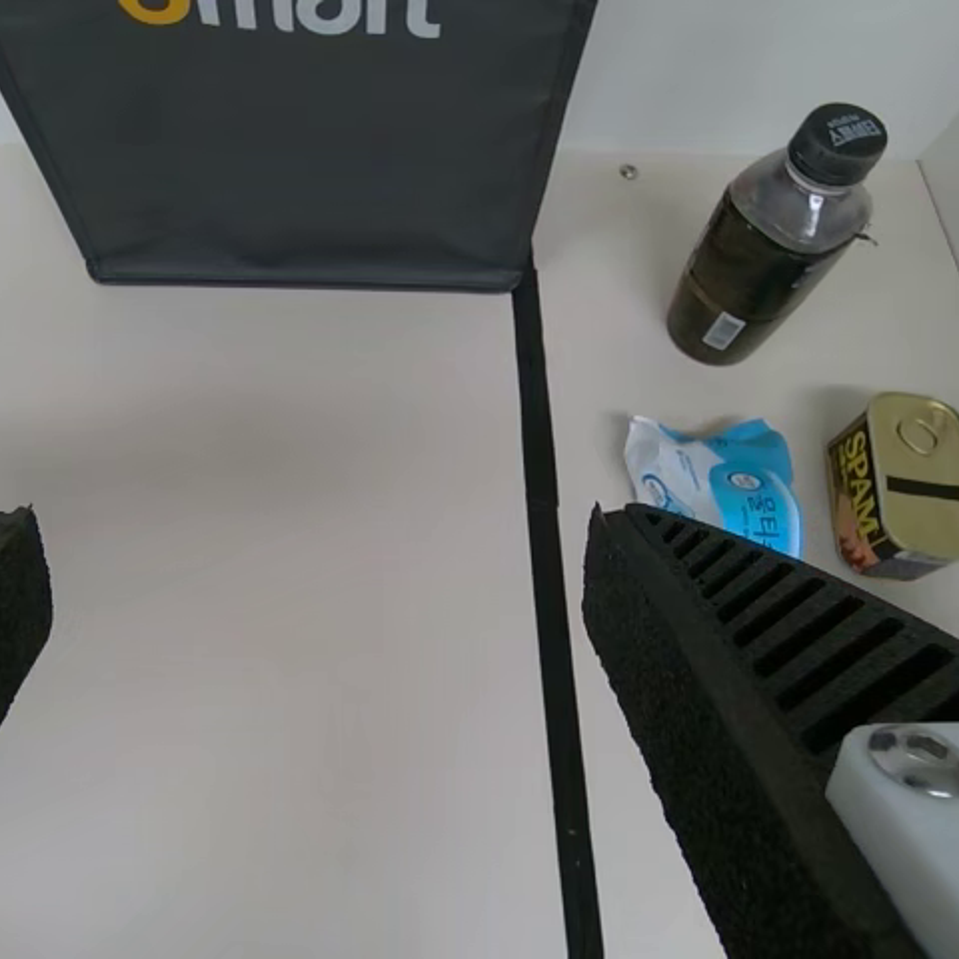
1. Checking: how far is the dark bottle at (762, 250) from the tin at (906, 486)?
a: 31.6 cm
b: 22.3 cm
c: 11.2 cm
d: 15.8 cm
d
2. What depth would a depth sensor at the camera report for the blue-white packet?
a: 43.1 cm
b: 23.7 cm
a
3. Does the dark bottle have a width larger than 3.9 cm?
a: Yes
b: No
a
4. how long is the dark bottle actually, not in the image
a: 17.0 cm
b: 4.6 cm
c: 7.1 cm
d: 11.0 cm
a
